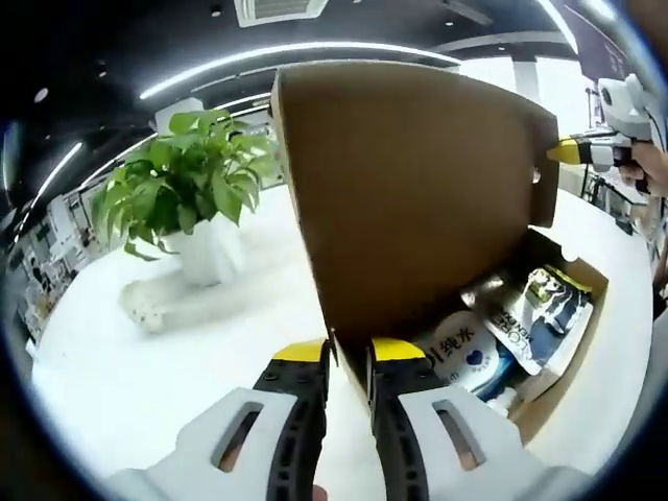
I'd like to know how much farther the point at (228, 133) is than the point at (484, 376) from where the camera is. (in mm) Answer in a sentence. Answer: In this image, the point at (228, 133) is behind the point at (484, 376) by roughly 206 mm.
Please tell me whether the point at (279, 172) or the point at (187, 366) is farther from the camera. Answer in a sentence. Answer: Comparing the point at (187, 366) and the point at (279, 172), the more distant object is the point at (279, 172).
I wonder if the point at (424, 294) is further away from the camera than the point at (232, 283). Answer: nope
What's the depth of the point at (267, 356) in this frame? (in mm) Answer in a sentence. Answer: From the viewpoint of this photo, the point at (267, 356) is 231 mm away.
